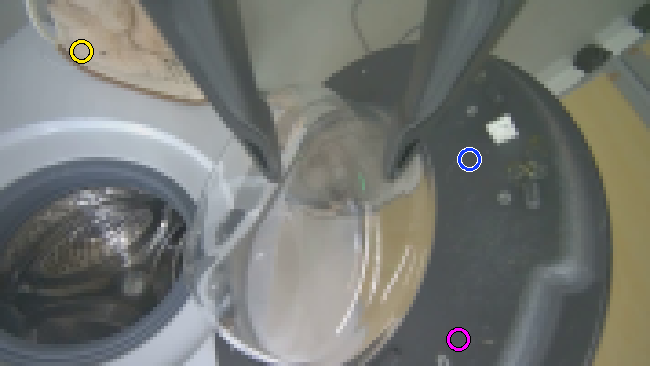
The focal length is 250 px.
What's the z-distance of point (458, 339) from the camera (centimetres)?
15.3 centimeters
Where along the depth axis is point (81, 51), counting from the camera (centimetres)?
46.4 centimeters
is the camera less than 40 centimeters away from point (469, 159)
yes
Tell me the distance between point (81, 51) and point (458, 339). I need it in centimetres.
72.0 centimeters
